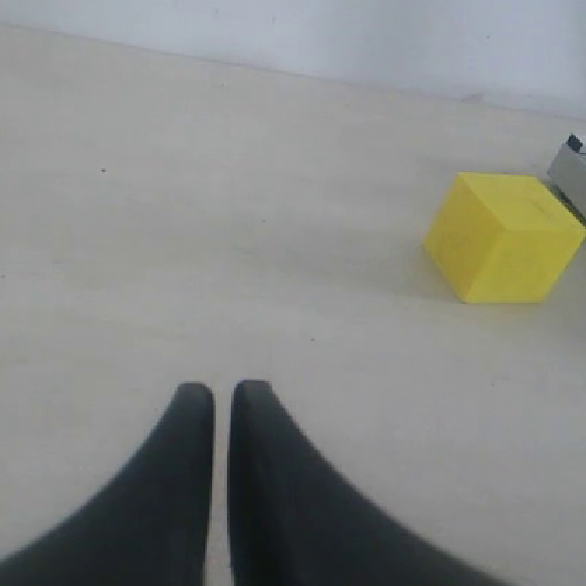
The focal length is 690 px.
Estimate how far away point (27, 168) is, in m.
0.461
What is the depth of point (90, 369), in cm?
33.5
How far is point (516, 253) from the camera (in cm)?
42.1
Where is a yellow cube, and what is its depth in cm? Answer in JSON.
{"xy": [503, 240], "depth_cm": 41.2}
